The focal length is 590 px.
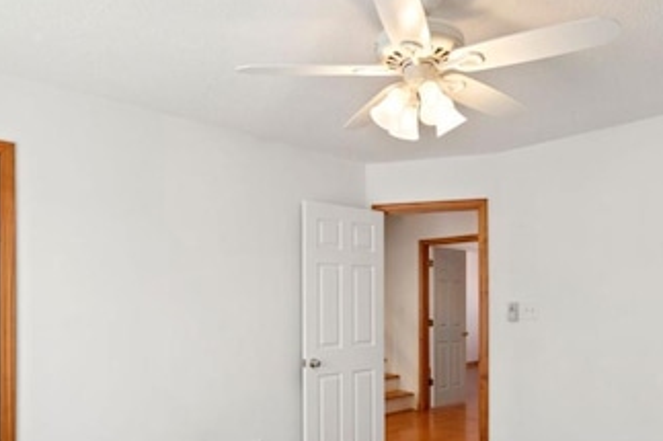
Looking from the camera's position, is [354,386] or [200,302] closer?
[200,302]

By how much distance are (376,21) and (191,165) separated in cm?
166

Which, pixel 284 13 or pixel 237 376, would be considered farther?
pixel 237 376

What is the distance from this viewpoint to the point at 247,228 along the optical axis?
12.4 ft

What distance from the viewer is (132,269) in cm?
322

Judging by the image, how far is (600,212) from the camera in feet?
12.1

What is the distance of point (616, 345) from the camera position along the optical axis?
11.5 feet

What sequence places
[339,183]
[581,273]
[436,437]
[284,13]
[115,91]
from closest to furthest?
[284,13], [115,91], [581,273], [339,183], [436,437]

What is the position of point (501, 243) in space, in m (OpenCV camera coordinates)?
(1.22, 0.18, 4.18)

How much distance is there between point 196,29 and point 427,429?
14.8ft

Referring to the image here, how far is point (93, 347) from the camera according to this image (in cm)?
302

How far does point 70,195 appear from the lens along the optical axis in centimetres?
304

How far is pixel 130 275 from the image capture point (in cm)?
321

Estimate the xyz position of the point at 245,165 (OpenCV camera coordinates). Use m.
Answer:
(-0.54, -0.33, 3.80)

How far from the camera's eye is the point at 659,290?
3346mm

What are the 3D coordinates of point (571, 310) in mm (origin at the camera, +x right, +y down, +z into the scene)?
(1573, 600, 3752)

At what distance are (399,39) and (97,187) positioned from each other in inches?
78.2

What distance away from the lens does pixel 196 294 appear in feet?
11.4

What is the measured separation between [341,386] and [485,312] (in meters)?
1.19

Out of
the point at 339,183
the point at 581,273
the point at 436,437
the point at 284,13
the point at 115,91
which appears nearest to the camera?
the point at 284,13

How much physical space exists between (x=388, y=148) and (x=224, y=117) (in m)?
1.19

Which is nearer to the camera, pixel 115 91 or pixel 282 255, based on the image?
pixel 115 91

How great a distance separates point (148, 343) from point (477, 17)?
7.65 feet
